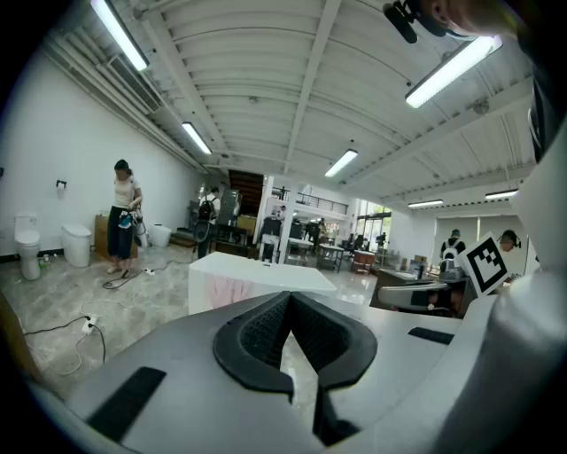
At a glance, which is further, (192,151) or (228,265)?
(192,151)

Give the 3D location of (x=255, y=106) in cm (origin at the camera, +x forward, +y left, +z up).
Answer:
(168.7, 52.4, 191.0)

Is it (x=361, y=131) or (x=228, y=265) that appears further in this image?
(x=361, y=131)

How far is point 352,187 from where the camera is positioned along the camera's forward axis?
4246 millimetres

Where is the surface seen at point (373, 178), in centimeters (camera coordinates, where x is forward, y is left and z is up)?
(323.0, -236.5, 131.0)

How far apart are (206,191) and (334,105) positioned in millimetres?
5273

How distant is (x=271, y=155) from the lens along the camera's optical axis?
328.2 cm

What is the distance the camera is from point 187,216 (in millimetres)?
4229

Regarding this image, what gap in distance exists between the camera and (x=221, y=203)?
4015 mm

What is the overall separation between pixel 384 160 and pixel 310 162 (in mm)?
1790

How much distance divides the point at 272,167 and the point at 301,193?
8.149ft

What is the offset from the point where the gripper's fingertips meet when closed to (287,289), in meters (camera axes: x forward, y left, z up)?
(1.027, 0.015, -0.525)

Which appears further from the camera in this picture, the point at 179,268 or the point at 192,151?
the point at 192,151

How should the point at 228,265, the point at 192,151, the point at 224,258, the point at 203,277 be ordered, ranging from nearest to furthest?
the point at 203,277 < the point at 228,265 < the point at 224,258 < the point at 192,151

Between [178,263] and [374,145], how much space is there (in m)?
4.361

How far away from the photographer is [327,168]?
3369mm

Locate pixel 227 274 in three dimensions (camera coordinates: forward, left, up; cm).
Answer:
(108.3, 54.1, -43.3)

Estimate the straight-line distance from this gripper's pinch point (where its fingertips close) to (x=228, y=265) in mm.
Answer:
1429

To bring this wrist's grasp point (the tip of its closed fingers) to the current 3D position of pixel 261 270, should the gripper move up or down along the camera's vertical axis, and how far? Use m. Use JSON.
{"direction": "down", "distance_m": 0.446}

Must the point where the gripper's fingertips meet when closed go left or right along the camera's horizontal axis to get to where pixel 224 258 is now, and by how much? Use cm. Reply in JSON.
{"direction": "left", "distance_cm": 79.7}

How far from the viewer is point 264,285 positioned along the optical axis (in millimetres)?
1099

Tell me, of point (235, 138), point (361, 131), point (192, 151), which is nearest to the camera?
point (361, 131)

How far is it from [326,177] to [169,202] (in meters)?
4.890

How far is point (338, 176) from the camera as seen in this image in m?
3.747

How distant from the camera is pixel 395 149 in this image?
73.91 inches

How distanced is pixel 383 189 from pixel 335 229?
2993mm

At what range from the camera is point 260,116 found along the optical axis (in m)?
1.911
